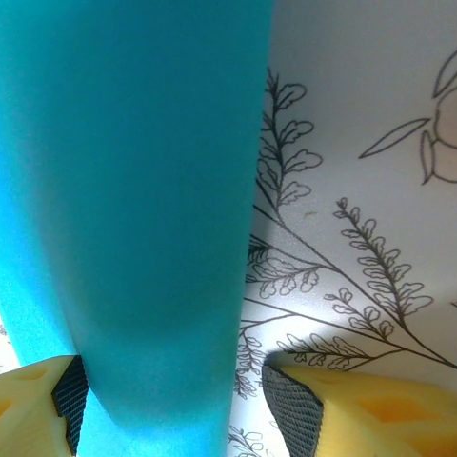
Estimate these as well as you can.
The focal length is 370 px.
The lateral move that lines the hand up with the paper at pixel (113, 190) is 14 mm left.
